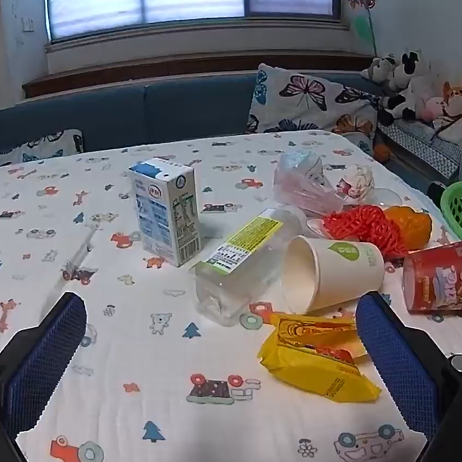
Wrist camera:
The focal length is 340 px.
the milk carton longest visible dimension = 0.120 m.
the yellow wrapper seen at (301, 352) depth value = 0.214 m.
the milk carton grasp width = 0.069 m.
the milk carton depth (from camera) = 0.334 m.
